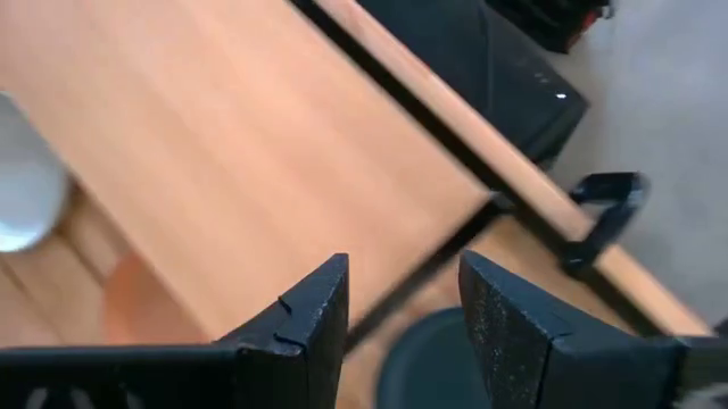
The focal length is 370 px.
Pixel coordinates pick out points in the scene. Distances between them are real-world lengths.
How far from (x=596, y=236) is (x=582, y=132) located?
951mm

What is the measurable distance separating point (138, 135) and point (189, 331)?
0.265 m

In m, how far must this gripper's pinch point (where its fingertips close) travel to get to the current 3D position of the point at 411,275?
0.114

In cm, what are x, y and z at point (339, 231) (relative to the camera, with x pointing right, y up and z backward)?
(-1.9, -1.6, -22.5)

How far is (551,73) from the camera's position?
65.7 centimetres

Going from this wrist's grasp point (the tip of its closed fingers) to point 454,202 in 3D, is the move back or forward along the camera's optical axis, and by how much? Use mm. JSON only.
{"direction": "forward", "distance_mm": 100}

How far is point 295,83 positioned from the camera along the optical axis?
0.747 feet

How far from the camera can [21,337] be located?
0.487 m

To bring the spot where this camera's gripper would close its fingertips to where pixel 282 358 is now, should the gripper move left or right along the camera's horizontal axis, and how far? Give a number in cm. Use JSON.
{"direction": "left", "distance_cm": 2.2}

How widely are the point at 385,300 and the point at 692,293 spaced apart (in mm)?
1270

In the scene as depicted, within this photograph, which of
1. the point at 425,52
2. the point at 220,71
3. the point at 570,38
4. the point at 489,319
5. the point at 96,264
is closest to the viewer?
the point at 489,319

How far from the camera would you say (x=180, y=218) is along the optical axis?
0.824ft

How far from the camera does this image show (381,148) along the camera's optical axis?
21.7 cm

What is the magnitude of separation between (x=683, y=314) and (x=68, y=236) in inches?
26.22

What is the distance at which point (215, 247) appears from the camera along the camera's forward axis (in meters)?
0.246

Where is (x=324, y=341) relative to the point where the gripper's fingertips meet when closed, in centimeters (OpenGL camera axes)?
(-2.0, -0.8, 3.8)

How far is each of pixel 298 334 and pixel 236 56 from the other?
22.4cm

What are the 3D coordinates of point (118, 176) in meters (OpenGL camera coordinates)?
(-0.181, 0.021, -0.262)

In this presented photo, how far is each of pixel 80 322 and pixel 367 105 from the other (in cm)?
49.0

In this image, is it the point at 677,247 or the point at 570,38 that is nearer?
the point at 570,38

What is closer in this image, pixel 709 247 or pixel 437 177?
pixel 437 177

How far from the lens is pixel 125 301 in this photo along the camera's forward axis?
44.4 cm

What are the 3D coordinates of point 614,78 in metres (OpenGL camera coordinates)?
(0.718, 0.374, -1.076)

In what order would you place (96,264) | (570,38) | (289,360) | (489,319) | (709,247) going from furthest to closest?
(709,247), (570,38), (96,264), (489,319), (289,360)

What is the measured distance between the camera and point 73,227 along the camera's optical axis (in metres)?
0.460

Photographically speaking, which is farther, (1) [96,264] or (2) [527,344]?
(1) [96,264]

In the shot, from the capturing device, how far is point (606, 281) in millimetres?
311
